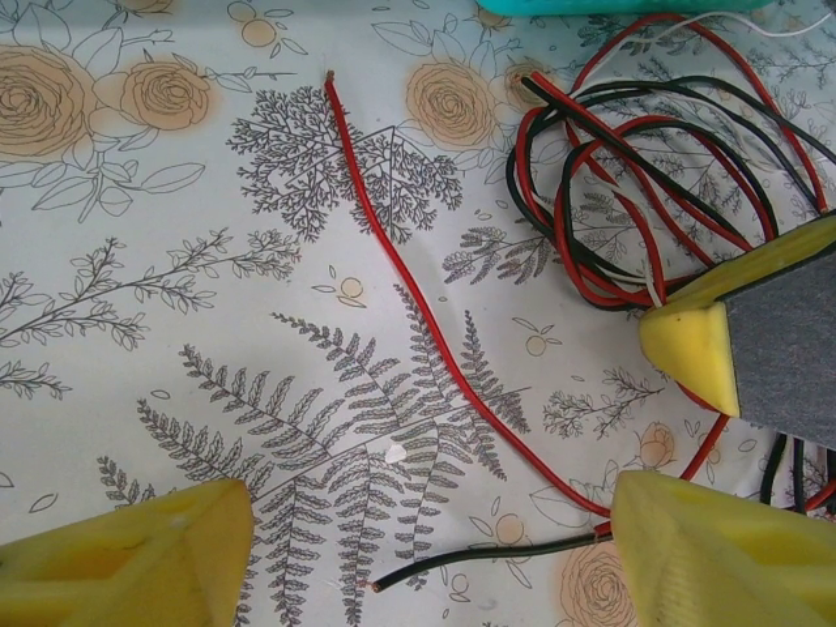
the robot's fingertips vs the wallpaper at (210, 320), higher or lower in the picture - lower
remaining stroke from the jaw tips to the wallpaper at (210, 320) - 73 millimetres
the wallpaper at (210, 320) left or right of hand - left
